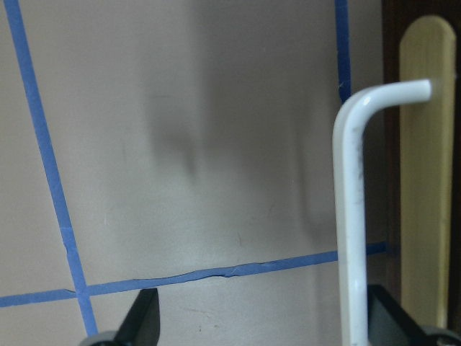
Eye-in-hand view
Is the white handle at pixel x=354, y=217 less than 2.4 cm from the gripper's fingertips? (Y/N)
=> N
